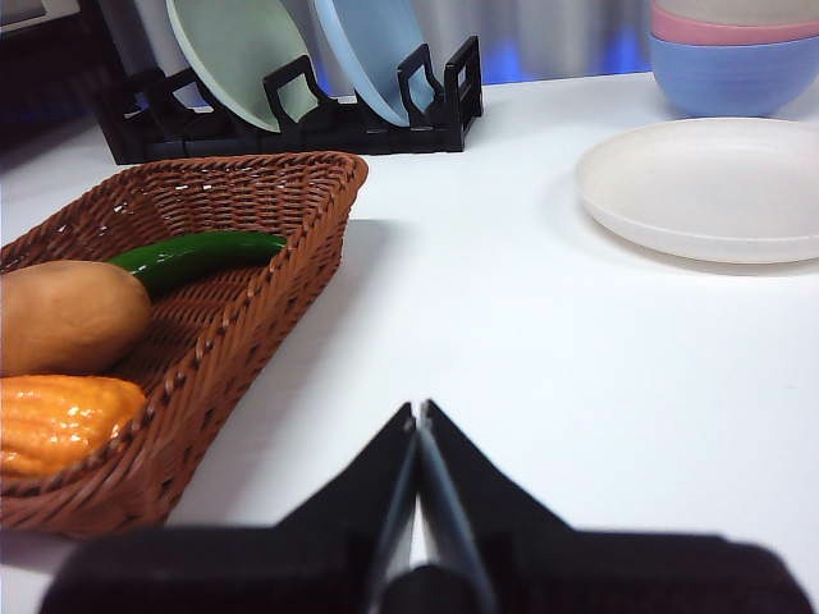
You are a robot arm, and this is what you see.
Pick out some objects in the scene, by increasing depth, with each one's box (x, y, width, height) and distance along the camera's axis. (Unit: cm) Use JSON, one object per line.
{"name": "brown wicker basket", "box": [0, 152, 367, 385], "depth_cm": 24.0}
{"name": "green cucumber", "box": [109, 232, 178, 67], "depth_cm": 36.0}
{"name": "white plate", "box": [576, 118, 243, 146], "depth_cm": 41.6}
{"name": "blue bowl", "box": [650, 36, 169, 80], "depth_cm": 47.4}
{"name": "pink bowl", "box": [651, 0, 168, 46], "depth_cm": 49.6}
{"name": "white plate", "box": [314, 0, 120, 127], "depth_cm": 59.3}
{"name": "light green plate", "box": [166, 0, 150, 132], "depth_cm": 61.8}
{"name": "black dish rack", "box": [96, 36, 386, 128], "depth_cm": 68.3}

